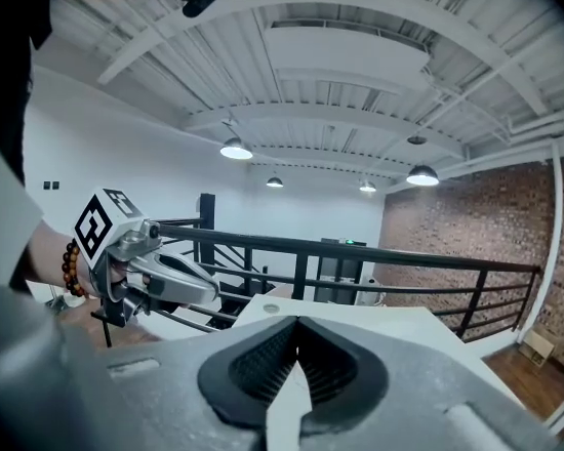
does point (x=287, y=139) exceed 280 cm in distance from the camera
yes
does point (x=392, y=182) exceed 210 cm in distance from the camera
yes
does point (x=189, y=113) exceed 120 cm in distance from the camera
yes
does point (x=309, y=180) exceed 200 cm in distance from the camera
yes
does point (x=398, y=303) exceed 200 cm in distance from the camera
yes
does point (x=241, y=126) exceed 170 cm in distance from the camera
yes
